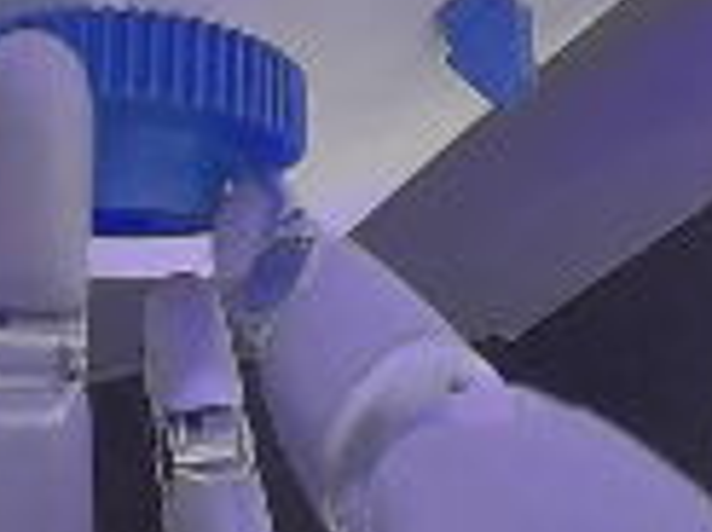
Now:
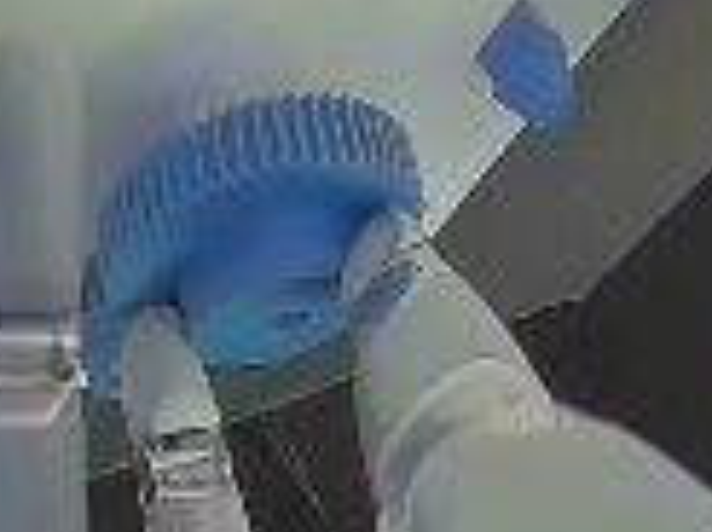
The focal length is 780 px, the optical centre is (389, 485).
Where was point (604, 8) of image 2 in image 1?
[582, 7]
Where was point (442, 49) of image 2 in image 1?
out of view
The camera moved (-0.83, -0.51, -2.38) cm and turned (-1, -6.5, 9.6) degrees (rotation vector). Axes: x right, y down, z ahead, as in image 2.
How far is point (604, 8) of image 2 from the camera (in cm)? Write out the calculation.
Match in image 1: (582, 7)
Lens distortion: too large to triangulate
Depth: about 22.3 cm
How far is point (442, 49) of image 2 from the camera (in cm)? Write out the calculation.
Match in image 1: out of view, so can't triangulate
Depth: about 18.6 cm
